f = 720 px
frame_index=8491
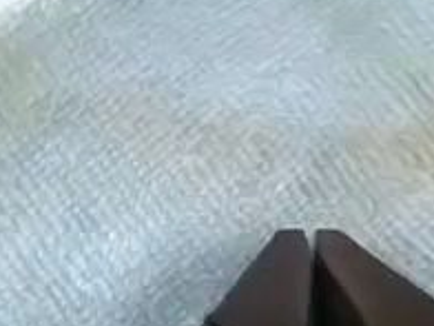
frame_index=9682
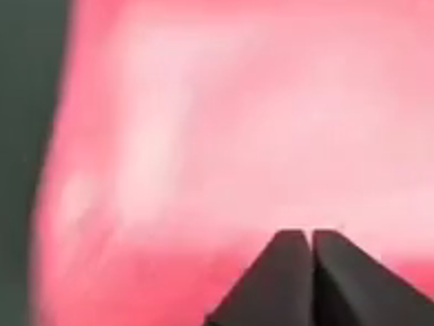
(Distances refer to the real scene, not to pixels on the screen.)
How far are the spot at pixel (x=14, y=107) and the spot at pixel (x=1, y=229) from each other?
about 40mm
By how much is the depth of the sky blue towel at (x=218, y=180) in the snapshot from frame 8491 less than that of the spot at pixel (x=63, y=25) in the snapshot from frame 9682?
105mm
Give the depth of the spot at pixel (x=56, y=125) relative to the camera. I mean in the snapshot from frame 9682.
about 195mm
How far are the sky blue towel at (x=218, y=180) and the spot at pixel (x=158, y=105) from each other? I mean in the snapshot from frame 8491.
about 17mm
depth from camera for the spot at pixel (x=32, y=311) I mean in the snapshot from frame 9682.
about 159mm
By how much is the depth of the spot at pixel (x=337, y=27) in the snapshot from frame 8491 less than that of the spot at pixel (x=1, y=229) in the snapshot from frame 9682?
42mm
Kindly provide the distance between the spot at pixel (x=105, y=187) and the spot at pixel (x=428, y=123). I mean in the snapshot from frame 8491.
about 56mm
